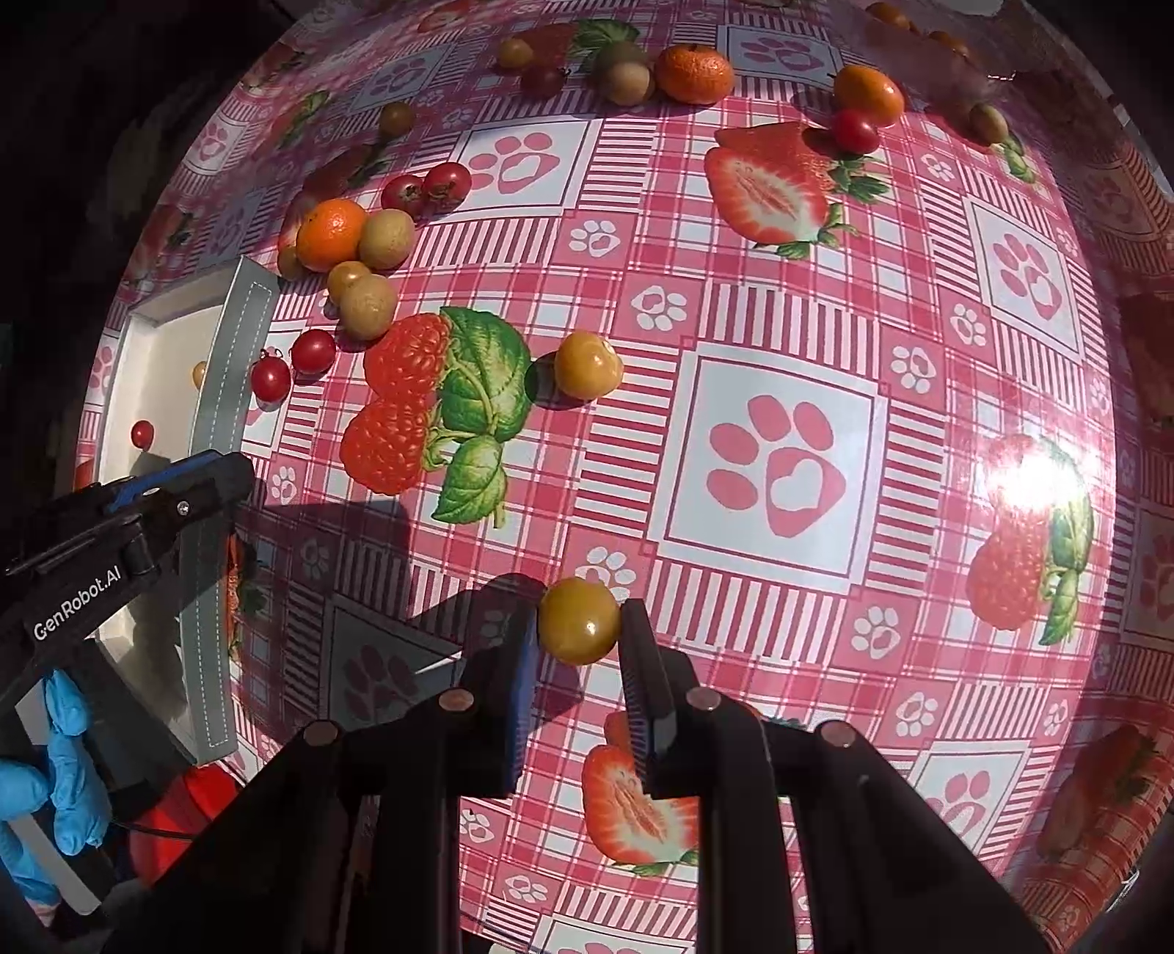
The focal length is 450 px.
Q: With y growing downward, would a filter keeping objects whose y is smaller than the y of the lone yellow tomato near (588,365) keep the yellow cherry tomato near (580,621)? Return JSON.
A: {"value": "no"}
Q: If rows were numbered upward starting from the bottom edge, which of the lone yellow tomato near (588,365) or the yellow cherry tomato near (580,621) would be in a higher-numbered row? Return JSON.
A: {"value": "the lone yellow tomato"}
